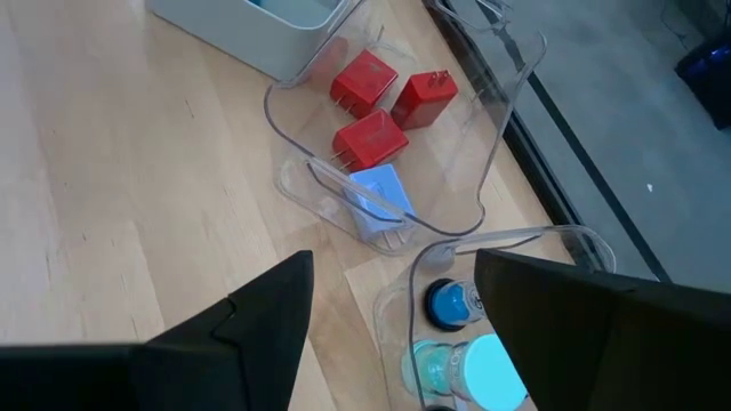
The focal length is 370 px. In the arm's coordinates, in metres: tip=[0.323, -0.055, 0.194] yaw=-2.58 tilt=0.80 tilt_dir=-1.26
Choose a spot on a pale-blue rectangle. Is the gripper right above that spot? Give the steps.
Pale-blue rectangle: at (375, 196)
Where the gripper would land: (309, 330)
Error right in the picture ≈ 0.025 m
Error up in the picture ≈ 0.076 m
Picture right, in the arm's axes = (cos(yaw), sin(yaw)) = (cos(-2.58), sin(-2.58)) = (-0.846, -0.533)
Picture up, in the arm's axes = (-sin(yaw), cos(yaw)) = (0.533, -0.846)
Move = error right × picture right + error up × picture up = 0.025 × (-0.846, -0.533) + 0.076 × (0.533, -0.846) = (0.019, -0.078) m
Goal = tip + move = (0.323, -0.055) + (0.019, -0.078) = (0.342, -0.133) m
Distance to move = √(0.019² + (-0.078)²) = 0.080 m
Lined up (within 0.02 m)? 0.080 ≥ 0.02, so no
